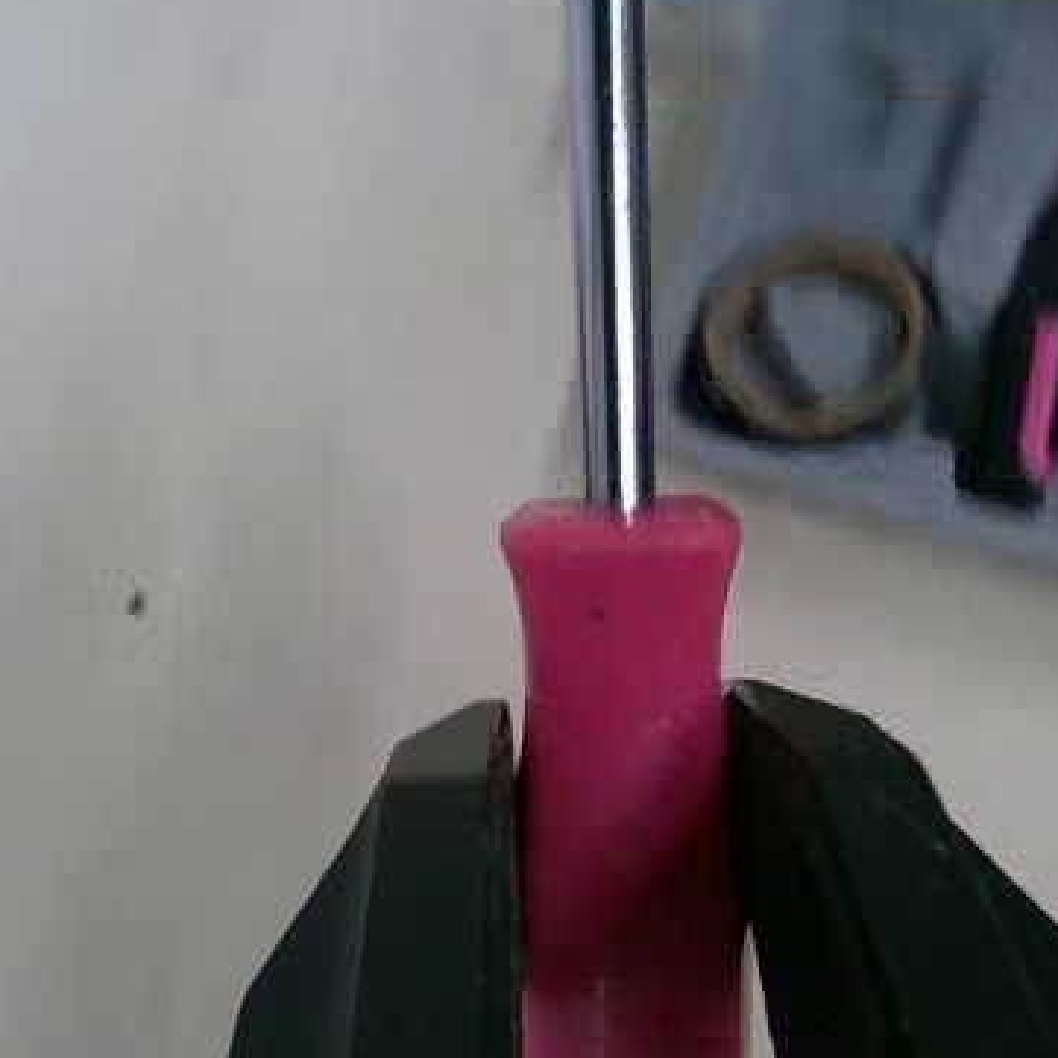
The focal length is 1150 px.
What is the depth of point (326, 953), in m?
0.07
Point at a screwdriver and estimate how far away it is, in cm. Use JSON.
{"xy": [637, 1038], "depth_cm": 9.3}
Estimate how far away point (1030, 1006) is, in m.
0.06
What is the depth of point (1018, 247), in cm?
19.5
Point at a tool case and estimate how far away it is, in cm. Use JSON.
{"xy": [871, 74], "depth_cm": 21.3}
